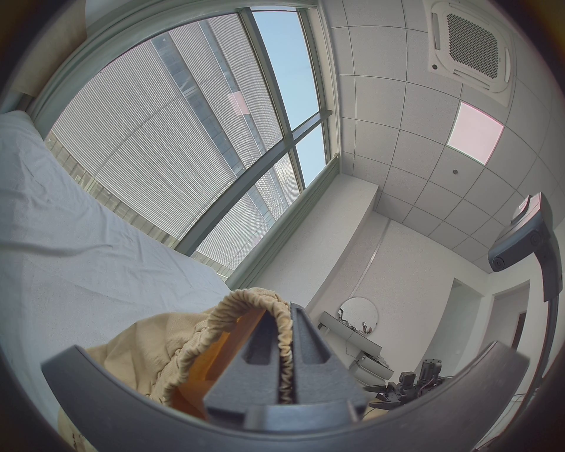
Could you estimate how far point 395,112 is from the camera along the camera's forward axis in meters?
1.279

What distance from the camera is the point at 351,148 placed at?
85.52 inches

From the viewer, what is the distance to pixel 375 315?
2.062m

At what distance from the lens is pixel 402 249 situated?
244.8 cm

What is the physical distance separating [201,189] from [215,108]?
0.695 metres

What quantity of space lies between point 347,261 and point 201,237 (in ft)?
8.010

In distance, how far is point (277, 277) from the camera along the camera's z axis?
203.5 centimetres

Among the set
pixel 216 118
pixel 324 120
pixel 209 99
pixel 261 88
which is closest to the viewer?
pixel 209 99

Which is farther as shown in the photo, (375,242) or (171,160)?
(375,242)

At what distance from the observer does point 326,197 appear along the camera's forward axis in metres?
2.540

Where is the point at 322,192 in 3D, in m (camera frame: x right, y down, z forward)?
(0.696, -0.597, 2.541)

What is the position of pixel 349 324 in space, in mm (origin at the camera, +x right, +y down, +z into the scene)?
(1093, 1589, 2106)

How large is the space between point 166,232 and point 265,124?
140.6 cm

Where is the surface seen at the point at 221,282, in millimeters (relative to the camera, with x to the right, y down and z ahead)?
(-552, 506, 1271)

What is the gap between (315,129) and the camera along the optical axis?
79.30 inches

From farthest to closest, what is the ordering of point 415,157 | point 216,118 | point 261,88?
1. point 415,157
2. point 261,88
3. point 216,118

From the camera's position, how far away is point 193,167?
108.3 centimetres

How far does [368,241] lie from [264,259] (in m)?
2.055

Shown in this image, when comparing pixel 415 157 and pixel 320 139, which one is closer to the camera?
pixel 415 157

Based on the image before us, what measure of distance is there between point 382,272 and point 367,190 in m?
1.490

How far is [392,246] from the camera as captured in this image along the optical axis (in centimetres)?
254.4

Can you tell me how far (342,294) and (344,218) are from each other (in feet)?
4.281

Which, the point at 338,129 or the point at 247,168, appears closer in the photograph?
the point at 247,168
